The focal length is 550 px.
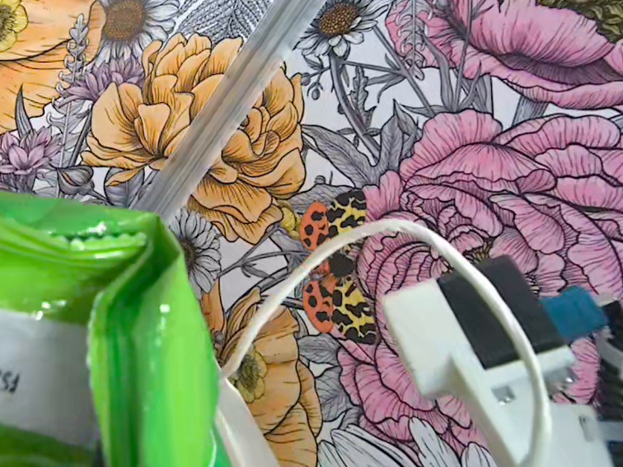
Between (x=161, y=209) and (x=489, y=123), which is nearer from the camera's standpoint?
(x=489, y=123)

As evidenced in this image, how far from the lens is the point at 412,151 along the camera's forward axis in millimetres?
651

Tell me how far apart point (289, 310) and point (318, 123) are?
0.215 m

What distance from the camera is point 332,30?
697 millimetres

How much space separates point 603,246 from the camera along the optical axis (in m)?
0.578

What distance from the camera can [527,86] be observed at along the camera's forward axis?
60.2 centimetres

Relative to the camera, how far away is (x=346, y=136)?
68.6cm

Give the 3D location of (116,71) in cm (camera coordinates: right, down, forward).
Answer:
(-22.2, -17.3, 59.6)

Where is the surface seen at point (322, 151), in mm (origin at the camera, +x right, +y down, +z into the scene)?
(9, -95, 699)

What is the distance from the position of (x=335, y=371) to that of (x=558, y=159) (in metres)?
0.301

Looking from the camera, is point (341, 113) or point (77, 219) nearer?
point (77, 219)

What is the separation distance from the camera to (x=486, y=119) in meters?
0.618

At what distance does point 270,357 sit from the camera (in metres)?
0.725

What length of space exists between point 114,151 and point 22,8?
0.250 m

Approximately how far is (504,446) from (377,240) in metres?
0.470

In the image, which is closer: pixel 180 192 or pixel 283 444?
pixel 283 444

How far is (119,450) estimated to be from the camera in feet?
0.235
